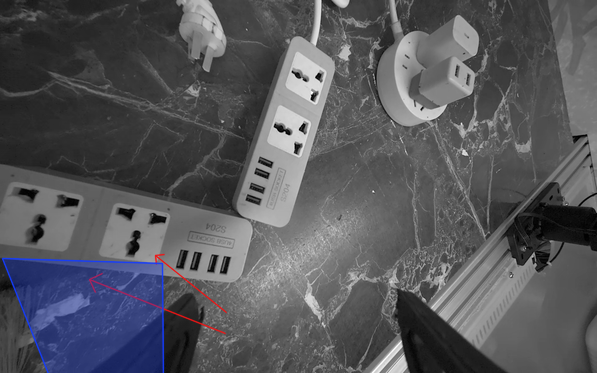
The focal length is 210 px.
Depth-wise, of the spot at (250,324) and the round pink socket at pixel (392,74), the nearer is the spot at (250,324).
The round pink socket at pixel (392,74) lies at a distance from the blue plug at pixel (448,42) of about 5.7 centimetres.
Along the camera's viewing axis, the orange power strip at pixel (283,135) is 18.4 centimetres out.
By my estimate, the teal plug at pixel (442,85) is 21.1 centimetres from the camera.
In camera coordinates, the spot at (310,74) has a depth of 19.3 centimetres.
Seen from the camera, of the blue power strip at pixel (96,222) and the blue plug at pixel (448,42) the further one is the blue plug.
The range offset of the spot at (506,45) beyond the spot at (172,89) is 20.5 centimetres.
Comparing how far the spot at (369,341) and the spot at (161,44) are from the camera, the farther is the spot at (369,341).
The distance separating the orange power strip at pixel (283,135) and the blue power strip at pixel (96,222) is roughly 14.3 centimetres.
